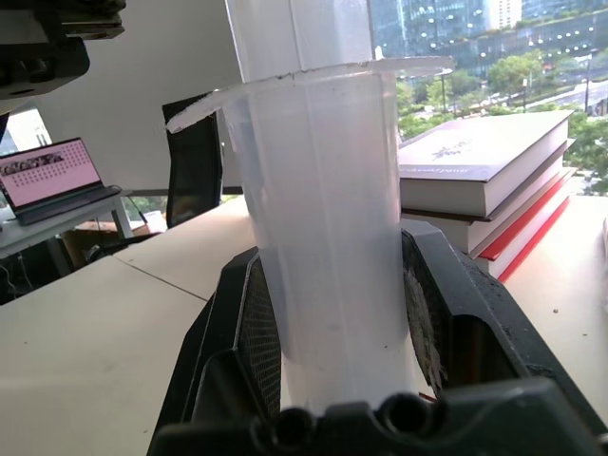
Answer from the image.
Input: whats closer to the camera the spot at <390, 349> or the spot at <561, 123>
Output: spot at <390, 349>
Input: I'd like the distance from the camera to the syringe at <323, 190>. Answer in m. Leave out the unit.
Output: 0.073
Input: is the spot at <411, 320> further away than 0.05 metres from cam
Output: Yes
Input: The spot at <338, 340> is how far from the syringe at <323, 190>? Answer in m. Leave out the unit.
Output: 0.035
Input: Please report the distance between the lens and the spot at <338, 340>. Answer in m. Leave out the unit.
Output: 0.085
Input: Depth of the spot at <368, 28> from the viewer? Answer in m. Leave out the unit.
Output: 0.076
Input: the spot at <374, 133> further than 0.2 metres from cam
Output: No
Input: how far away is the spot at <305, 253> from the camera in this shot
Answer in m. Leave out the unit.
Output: 0.078
